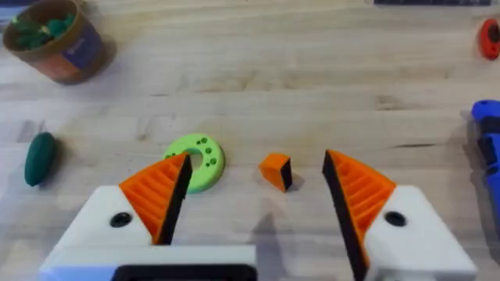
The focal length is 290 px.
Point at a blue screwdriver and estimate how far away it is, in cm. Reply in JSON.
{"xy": [487, 140], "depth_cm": 34.9}
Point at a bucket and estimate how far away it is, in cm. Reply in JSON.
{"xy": [54, 43], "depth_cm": 45.9}
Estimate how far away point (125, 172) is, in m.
0.437
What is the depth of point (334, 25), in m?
0.513
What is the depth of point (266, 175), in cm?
36.7
